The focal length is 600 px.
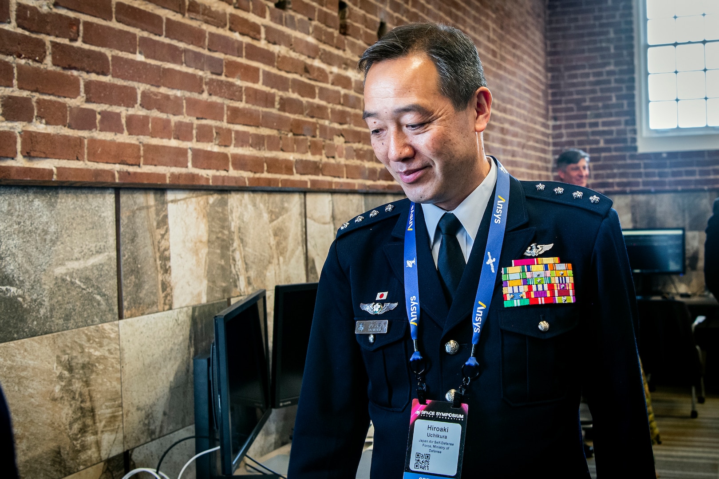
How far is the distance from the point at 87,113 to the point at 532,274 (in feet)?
4.68

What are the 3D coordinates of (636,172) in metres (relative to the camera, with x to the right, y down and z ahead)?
(2.85, -0.69, 6.20)

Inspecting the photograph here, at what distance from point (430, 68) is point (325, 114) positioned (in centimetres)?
197

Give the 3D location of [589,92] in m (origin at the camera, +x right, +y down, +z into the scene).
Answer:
(2.46, -1.58, 6.46)

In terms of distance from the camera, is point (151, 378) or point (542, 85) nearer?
point (151, 378)

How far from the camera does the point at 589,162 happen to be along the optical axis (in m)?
6.42

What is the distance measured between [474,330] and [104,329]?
4.14 feet

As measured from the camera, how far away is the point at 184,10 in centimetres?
220

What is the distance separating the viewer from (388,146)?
1117 mm

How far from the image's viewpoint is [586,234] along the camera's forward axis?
1.14m

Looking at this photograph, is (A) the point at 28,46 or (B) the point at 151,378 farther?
(B) the point at 151,378

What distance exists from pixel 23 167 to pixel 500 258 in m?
1.31

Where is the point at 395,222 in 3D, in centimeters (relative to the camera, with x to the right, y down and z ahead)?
(8, -4, 135)

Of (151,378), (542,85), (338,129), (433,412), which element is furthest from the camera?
(542,85)

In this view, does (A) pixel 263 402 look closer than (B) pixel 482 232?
No

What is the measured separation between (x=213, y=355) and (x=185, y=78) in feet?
3.53

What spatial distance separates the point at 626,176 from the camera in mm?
6234

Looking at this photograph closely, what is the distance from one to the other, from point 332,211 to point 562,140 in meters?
4.29

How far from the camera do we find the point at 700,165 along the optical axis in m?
5.93

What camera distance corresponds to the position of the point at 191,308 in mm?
2211

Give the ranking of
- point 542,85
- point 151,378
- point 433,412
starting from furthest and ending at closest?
point 542,85 > point 151,378 > point 433,412

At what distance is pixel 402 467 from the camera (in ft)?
3.75

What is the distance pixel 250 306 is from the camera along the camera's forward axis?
202 centimetres
